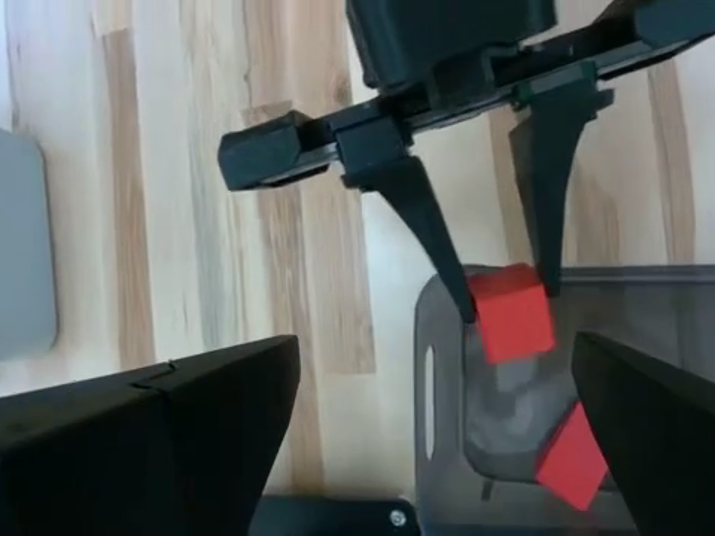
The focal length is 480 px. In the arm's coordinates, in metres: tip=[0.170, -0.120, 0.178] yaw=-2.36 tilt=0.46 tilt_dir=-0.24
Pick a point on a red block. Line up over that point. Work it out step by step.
Red block: pixel (516, 329)
Where the gripper would land: (488, 316)
Error right in the picture ≈ 0.018 m
Error up in the picture ≈ -0.001 m
Picture right, in the arm's axes = (cos(yaw), sin(yaw)) = (cos(-2.36), sin(-2.36)) = (-0.710, -0.704)
Picture up, in the arm's axes = (-sin(yaw), cos(yaw)) = (0.704, -0.710)
Move = error right × picture right + error up × picture up = 0.018 × (-0.710, -0.704) + (-0.001) × (0.704, -0.710) = (-0.013, -0.012) m
Target = tip + move = (0.170, -0.120) + (-0.013, -0.012) = (0.157, -0.132) m
Length of the move = √((-0.013)² + (-0.012)²) = 0.018 m
Lined up to begin with (within 0.02 m)? 0.018 < 0.02, so yes
